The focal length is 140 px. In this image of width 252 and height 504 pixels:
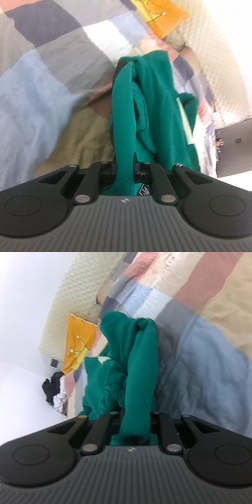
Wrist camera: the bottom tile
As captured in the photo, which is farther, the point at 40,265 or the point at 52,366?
the point at 52,366

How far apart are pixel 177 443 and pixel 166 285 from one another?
55.5 centimetres

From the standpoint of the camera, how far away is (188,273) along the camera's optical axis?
343 mm

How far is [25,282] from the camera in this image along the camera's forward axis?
89.3 centimetres

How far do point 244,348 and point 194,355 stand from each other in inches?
4.05

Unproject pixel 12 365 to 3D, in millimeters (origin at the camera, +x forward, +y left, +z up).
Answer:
(1546, 1583, 147)

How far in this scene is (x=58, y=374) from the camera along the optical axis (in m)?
1.665

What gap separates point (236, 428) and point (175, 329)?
10.50 inches

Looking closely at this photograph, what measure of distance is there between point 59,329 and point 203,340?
1.327 meters

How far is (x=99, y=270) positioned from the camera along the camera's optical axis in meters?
0.898

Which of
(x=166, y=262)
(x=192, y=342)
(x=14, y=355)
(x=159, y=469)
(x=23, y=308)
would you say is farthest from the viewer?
(x=14, y=355)

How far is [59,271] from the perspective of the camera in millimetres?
898

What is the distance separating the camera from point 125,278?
0.697m

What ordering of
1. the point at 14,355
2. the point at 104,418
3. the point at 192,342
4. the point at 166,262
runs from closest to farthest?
1. the point at 104,418
2. the point at 192,342
3. the point at 166,262
4. the point at 14,355

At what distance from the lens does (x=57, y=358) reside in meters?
1.463

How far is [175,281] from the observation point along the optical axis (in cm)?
39.6

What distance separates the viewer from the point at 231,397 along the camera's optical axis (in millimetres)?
156

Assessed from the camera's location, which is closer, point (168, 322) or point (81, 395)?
point (168, 322)

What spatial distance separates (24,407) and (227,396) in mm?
1850

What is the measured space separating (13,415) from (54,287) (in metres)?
1.401

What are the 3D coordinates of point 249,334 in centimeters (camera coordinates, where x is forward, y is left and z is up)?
(14.8, -18.2, 6.2)

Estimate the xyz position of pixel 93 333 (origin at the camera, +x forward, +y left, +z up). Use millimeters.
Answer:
(1086, 262, 354)

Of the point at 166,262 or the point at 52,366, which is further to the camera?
the point at 52,366
